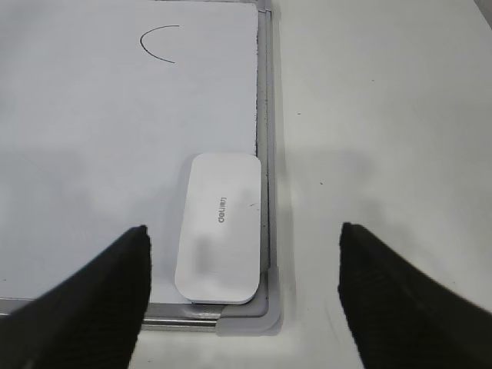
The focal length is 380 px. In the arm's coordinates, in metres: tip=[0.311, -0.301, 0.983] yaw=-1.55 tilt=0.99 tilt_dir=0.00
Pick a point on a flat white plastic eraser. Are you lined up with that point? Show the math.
Flat white plastic eraser: at (221, 228)
Spot straight below the gripper: (231, 338)
Error right in the picture ≈ -0.010 m
Error up in the picture ≈ 0.072 m
Picture right, in the arm's axes = (cos(yaw), sin(yaw)) = (cos(-1.55), sin(-1.55)) = (0.021, -1.000)
Picture up, in the arm's axes = (-sin(yaw), cos(yaw)) = (1.000, 0.021)
Move = error right × picture right + error up × picture up = -0.010 × (0.021, -1.000) + 0.072 × (1.000, 0.021) = (0.072, 0.012) m
Target = tip + move = (0.311, -0.301) + (0.072, 0.012) = (0.383, -0.289) m
Distance to move = √(0.072² + 0.012²) = 0.073 m
Lined up (within 0.02 m)? 0.073 ≥ 0.02, so no
